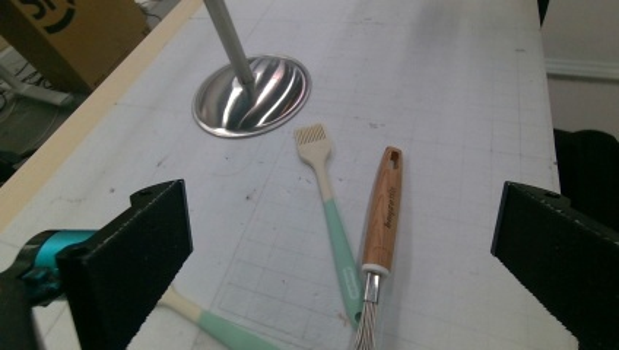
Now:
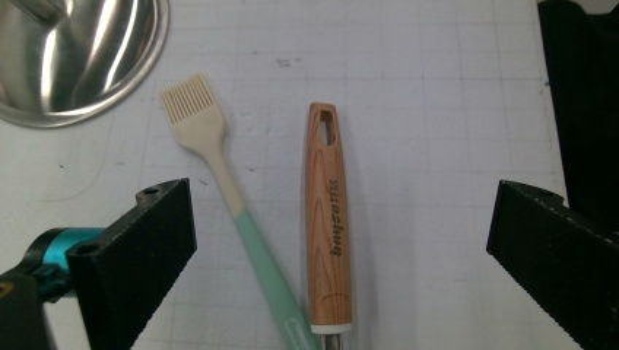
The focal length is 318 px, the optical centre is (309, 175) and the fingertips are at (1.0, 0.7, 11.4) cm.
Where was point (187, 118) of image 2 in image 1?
[309, 143]
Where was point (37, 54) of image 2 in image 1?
[227, 100]
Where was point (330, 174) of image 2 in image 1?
[392, 184]
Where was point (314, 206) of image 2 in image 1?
[378, 198]
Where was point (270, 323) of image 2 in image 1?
[332, 270]
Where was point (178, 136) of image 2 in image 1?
[301, 152]
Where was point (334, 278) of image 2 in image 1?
[383, 239]
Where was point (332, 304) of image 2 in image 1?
[379, 252]
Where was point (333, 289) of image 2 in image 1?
[381, 244]
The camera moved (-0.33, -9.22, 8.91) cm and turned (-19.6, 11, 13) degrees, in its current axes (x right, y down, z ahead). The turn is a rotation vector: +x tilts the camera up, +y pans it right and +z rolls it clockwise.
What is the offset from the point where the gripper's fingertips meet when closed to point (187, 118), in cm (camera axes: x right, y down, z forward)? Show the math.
Match in image 1: (309, 143)
Lens distortion: small
Without the rotation = (309, 143) rotated by (19.6, -11, -13) degrees = (222, 31)
Shift in y = 31 − 118 = -87 px
Pixels from centre = 31 − 175 = -144 px
Depth = (focal length × move down − pixels from centre × move ahead) ÷ shift = (318 × (-9.22) − (-144) × 8.91) ÷ (-87) = (-2931.96 − (-1283.04)) ÷ (-87) = -1648.92 ÷ (-87) = 19.0 cm
Right of the camera = (x − centre x) × depth ÷ focal length = (187 − 309) × 19.0 ÷ 318 = -7.3 cm
Down from the camera = (y − centre y) × depth ÷ focal length = (118 − 175) × 19.0 ÷ 318 = -3.4 cm
Offset = (right, down, depth) − fingertips = (-7.3, -3.4, 19.0) − (1.0, 0.7, 11.4) = (-8.3, -4.1, 7.6) cm
Is that point where the fingertips would close? no
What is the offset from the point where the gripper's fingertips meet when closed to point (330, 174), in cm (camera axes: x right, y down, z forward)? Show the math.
Match in image 1: (392, 184)
Lens distortion: small
Without the rotation = (392, 184) rotated by (19.6, -11, -13) degrees = (319, 61)
Shift in y = 61 − 174 = -113 px
Pixels from centre = 61 − 175 = -114 px
Depth = (focal length × move down − pixels from centre × move ahead) ÷ shift = (318 × (-9.22) − (-114) × 8.91) ÷ (-113) = (-2931.96 − (-1015.74)) ÷ (-113) = -1916.22 ÷ (-113) = 17.0 cm
Right of the camera = (x − centre x) × depth ÷ focal length = (330 − 309) × 17.0 ÷ 318 = 1.1 cm
Down from the camera = (y − centre y) × depth ÷ focal length = (174 − 175) × 17.0 ÷ 318 = -0.1 cm
Offset = (right, down, depth) − fingertips = (1.1, -0.1, 17.0) − (1.0, 0.7, 11.4) = (0.1, -0.8, 5.6) cm
Is that point where the fingertips would close? no
